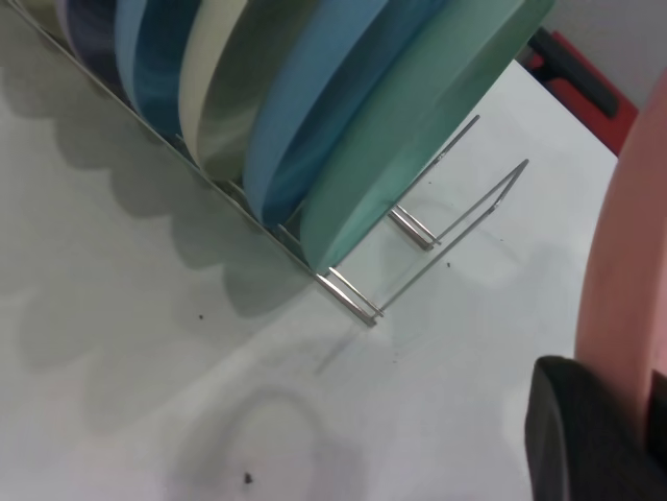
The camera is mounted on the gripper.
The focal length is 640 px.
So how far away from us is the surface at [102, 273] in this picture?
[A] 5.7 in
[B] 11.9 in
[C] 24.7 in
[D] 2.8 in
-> B
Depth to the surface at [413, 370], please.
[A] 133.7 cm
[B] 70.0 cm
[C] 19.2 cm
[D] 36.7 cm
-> D
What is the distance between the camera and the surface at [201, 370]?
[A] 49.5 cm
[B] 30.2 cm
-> B
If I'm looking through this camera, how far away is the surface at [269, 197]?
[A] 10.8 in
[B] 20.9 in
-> A
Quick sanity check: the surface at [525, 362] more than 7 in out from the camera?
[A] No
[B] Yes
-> B
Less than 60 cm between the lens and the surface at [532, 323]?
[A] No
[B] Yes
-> B
